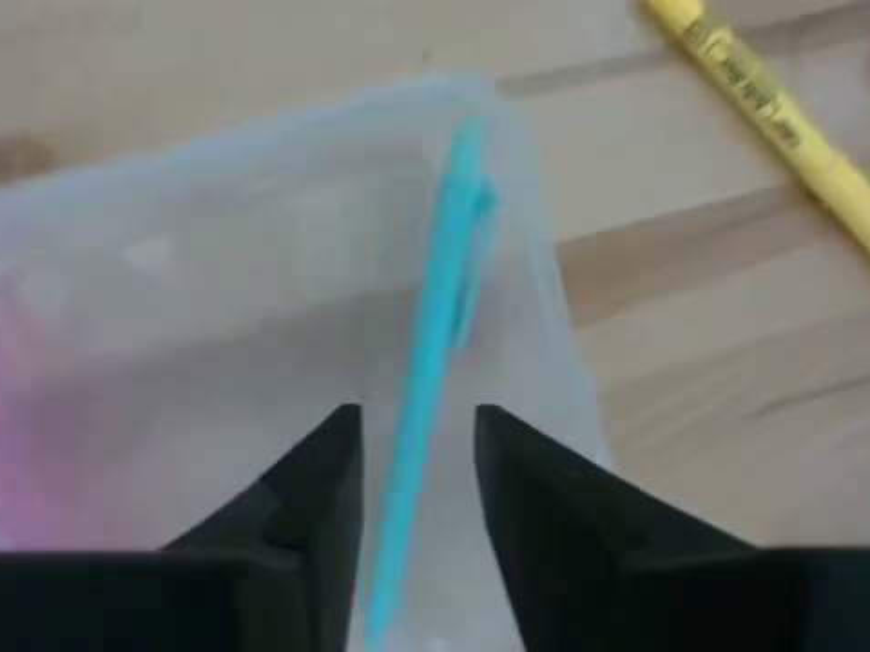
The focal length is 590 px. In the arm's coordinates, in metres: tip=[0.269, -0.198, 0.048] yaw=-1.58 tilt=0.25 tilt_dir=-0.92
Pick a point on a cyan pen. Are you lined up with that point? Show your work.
Cyan pen: pixel (441, 288)
Going straight down, the gripper lands at: (367, 363)
Gap right in the picture ≈ 0.020 m
Gap up in the picture ≈ 0.020 m
Picture right, in the arm's axes = (cos(yaw), sin(yaw)) = (cos(-1.58), sin(-1.58)) = (-0.009, -1.000)
Picture up, in the arm's axes = (-sin(yaw), cos(yaw)) = (1.000, -0.009)
Move = gap right × picture right + gap up × picture up = 0.020 × (-0.009, -1.000) + 0.020 × (1.000, -0.009) = (0.020, -0.020) m
Goal = tip + move = (0.269, -0.198) + (0.020, -0.020) = (0.289, -0.218) m
Distance to move = √(0.020² + (-0.020)²) = 0.028 m
Lined up (within 0.02 m)? 0.028 ≥ 0.02, so no
